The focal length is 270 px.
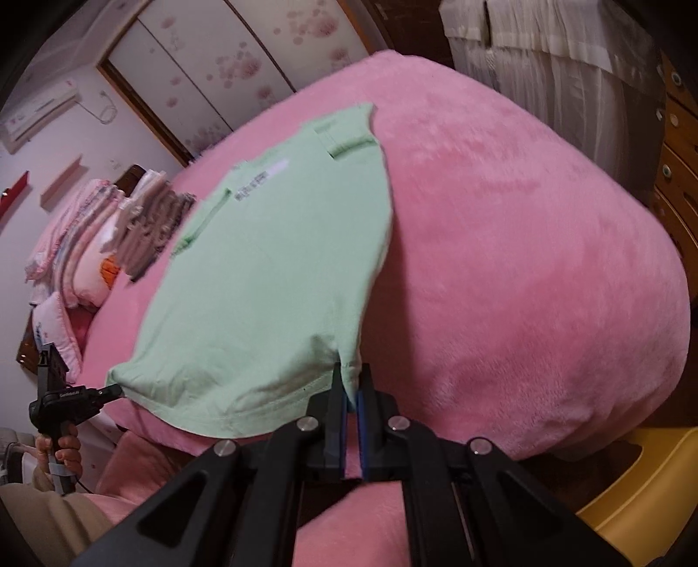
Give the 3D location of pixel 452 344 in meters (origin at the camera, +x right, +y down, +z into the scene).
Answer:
(0.059, 0.026, 0.145)

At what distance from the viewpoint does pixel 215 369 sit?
235 millimetres

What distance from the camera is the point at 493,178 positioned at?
18.0 centimetres

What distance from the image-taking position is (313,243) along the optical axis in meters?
0.25

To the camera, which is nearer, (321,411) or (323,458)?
(323,458)

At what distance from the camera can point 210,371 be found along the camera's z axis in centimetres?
23.8

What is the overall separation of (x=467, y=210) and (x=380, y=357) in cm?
12.4

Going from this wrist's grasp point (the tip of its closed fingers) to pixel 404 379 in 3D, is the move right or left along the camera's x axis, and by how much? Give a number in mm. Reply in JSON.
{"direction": "right", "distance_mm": 31}

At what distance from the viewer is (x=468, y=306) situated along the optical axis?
14.8cm

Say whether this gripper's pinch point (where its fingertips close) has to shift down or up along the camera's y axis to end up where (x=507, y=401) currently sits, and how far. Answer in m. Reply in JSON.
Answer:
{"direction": "down", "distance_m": 0.021}

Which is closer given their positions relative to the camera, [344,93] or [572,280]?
[572,280]

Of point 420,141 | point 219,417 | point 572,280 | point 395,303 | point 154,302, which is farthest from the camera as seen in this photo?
point 154,302

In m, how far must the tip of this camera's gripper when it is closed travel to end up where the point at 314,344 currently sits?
0.07

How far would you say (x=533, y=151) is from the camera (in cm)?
17.9

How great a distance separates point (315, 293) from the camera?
0.22 m

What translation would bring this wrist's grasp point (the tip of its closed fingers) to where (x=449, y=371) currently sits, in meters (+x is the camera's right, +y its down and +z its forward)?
(0.056, 0.004, 0.012)

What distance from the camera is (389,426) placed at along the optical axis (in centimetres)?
7.8

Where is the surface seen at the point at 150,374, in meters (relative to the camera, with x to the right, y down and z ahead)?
(-0.276, 0.103, 0.281)

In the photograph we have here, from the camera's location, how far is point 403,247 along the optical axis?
0.624 feet

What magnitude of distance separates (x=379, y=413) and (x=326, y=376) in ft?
0.30

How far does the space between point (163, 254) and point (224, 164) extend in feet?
1.43

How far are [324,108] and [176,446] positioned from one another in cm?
75.7

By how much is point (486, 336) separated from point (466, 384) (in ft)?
0.10

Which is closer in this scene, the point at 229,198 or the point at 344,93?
the point at 229,198

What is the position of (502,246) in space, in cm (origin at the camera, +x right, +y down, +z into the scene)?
(9.8, -3.5, 14.9)

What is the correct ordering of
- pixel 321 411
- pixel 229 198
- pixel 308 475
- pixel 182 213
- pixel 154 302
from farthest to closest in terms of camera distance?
1. pixel 182 213
2. pixel 229 198
3. pixel 154 302
4. pixel 321 411
5. pixel 308 475

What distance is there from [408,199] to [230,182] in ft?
1.61
